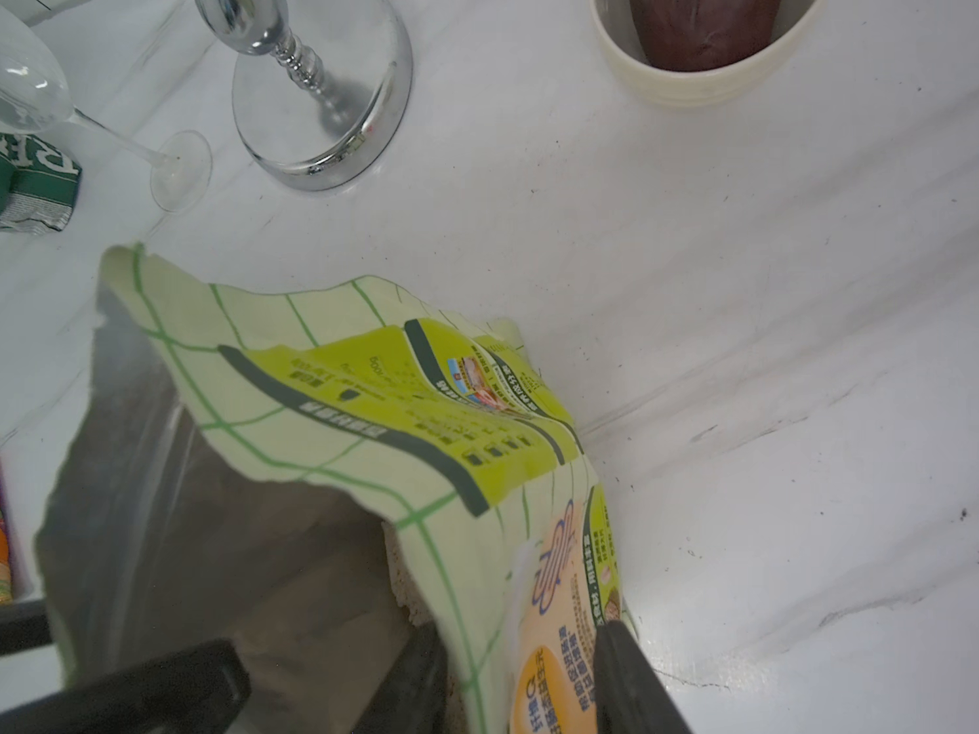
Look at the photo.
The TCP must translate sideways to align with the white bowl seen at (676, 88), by 7.4 centimeters right.
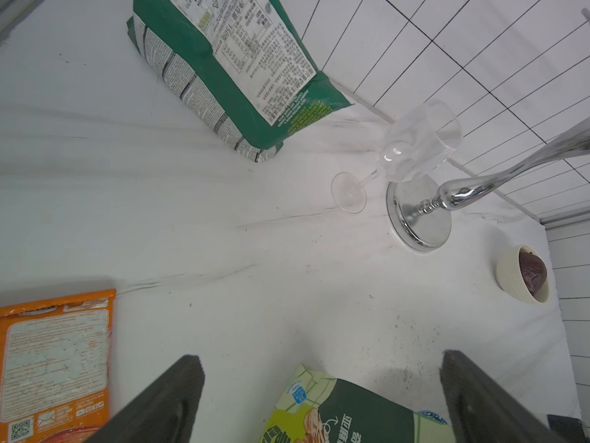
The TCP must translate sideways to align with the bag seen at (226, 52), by 8.5 centimeters left.
